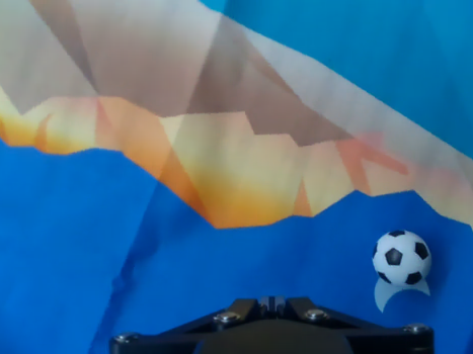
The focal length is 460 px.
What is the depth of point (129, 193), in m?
0.316
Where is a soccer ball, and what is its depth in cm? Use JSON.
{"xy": [402, 253], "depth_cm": 27.9}
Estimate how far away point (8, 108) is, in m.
0.319
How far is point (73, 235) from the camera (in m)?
0.315
